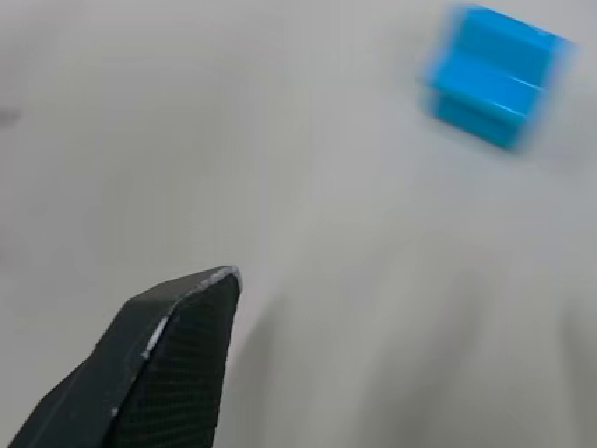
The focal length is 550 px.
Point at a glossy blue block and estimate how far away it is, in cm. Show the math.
Location: (492, 72)
Edge pixels: (466, 131), (517, 20)
Apparent span = √((517 - 466)² + (131 - 20)²) = 122 px
True span ≈ 3.2 cm
Distance = focal length · true span / apparent span = 550 · 3.2 / 122 = 14.4 cm
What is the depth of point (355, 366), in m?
0.125
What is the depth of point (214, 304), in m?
0.090
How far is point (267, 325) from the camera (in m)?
0.128
